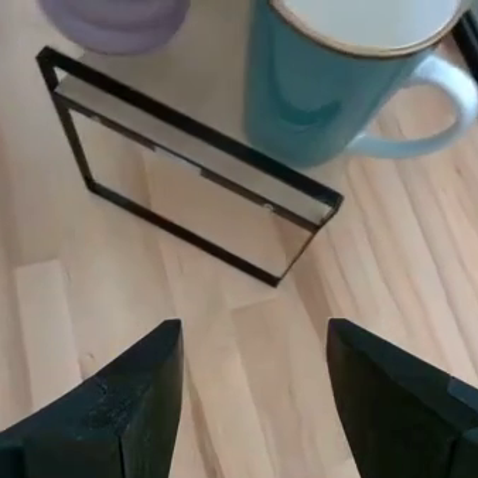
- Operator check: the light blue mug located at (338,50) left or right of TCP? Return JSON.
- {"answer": "right"}
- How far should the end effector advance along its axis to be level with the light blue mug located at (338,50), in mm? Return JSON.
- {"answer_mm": 114}
